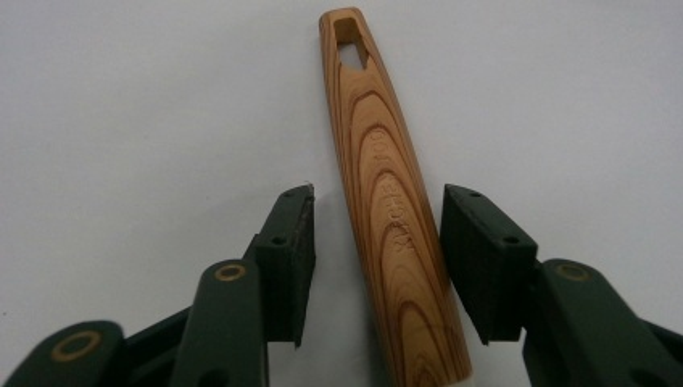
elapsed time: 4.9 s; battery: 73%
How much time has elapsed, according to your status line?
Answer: 4.9 s
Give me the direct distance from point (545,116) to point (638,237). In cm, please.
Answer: 4.8
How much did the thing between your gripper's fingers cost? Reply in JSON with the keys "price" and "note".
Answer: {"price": null, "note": "The price can't be told from the photo."}
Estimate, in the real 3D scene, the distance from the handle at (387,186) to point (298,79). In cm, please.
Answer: 5.4
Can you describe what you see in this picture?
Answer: A brown wood-grain handle with a hole near its far end lies on a plain pale surface between the two dark fingers of my gripper.
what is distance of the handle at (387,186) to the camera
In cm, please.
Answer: 9.8
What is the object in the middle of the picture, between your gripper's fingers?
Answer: A wood-grain handle
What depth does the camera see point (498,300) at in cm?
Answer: 6.8
